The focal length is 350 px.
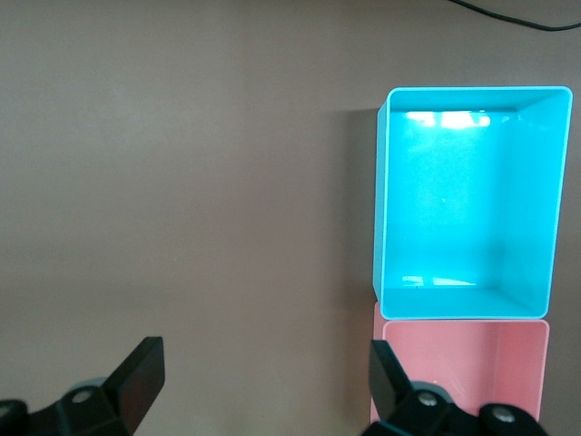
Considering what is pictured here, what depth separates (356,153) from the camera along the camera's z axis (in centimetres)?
56.6

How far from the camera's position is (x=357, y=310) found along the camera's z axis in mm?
606

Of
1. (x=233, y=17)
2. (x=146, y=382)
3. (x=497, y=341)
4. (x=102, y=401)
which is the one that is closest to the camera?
(x=102, y=401)

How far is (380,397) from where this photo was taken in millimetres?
129

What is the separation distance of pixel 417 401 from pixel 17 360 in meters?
0.779

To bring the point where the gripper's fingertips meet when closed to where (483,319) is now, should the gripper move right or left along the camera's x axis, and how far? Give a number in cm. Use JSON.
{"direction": "right", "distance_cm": 28.6}

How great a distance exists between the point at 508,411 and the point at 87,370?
72.5 centimetres

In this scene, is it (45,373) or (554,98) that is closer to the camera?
(554,98)

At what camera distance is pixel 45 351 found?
2.062 ft

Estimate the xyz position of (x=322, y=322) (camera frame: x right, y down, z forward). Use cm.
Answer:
(5.2, 17.8, 61.0)

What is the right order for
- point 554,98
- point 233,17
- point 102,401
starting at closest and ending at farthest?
1. point 102,401
2. point 554,98
3. point 233,17

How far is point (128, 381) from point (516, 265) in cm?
60.5

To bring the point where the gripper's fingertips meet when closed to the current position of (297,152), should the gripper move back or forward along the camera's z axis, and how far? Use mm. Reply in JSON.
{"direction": "forward", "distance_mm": 403}

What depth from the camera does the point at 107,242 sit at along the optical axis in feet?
1.953

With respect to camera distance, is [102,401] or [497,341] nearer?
[102,401]

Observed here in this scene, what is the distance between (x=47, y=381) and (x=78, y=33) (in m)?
0.607

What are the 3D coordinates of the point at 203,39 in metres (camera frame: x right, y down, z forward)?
(-0.139, -0.280, 0.543)

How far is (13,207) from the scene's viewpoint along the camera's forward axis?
589 millimetres

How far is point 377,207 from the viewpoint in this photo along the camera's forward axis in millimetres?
563

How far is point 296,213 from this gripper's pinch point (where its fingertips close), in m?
0.424

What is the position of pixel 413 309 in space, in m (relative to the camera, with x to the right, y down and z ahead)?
(0.181, 0.135, 0.525)

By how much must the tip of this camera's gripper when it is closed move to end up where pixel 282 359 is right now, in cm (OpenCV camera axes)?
(-0.7, 18.8, 45.8)

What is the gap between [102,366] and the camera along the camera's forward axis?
0.631 m

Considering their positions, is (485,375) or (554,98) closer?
(554,98)

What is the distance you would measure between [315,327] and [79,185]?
1.528 ft

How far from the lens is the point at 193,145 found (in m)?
0.568

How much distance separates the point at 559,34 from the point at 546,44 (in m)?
0.023
